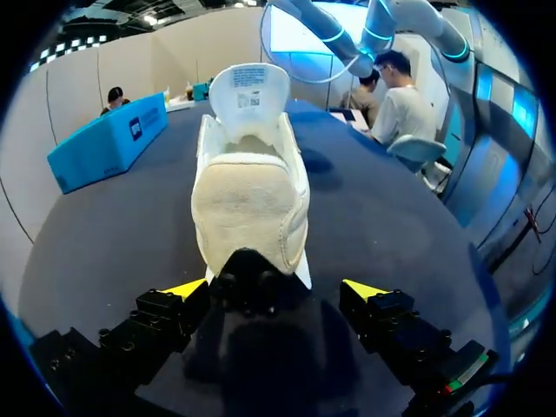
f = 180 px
What's the 3D distance the point at (159, 158) to the point at (143, 272)?
A) 8 centimetres
B) 29 centimetres
C) 57 centimetres
D) 15 centimetres
B)
What's the 3D distance the point at (306, 56) to the point at (279, 247)?
A) 221 centimetres
B) 104 centimetres
A)
What's the 3D distance the point at (317, 329) to the point at (176, 74)?
A) 401 centimetres
B) 275 centimetres
B)
The point at (221, 268) closer than 20 centimetres to the lens?
A) Yes
B) No
A)
Quick one: depth of the point at (159, 158)?
A) 18 centimetres
B) 5 centimetres
C) 10 centimetres
D) 34 centimetres
D)
Out of the point at (279, 247) and the point at (143, 272), which one is the farther away?
A) the point at (143, 272)
B) the point at (279, 247)
A)
Give me the depth of the point at (176, 74).
A) 161 centimetres
B) 353 centimetres
A)
